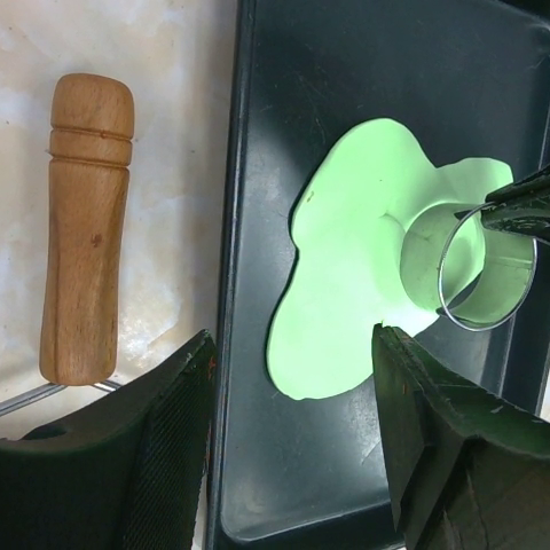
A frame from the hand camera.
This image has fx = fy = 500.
If a hand at the photo's centre reaches for the rolling pin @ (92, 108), does it go left or right?
left
Suppose the rolling pin were carried across to the other side of the gripper. Would the gripper then be to the right of it, as the camera sees it?
no
